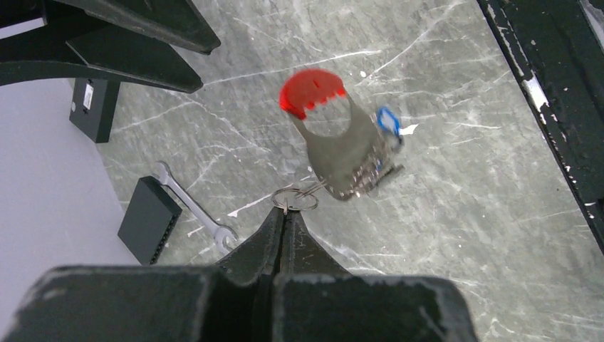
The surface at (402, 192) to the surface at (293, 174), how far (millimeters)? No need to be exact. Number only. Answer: 153
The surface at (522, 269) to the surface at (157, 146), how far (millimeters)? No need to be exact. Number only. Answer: 583
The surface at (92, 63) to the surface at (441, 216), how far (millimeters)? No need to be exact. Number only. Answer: 361
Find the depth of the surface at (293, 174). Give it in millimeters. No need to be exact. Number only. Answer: 445
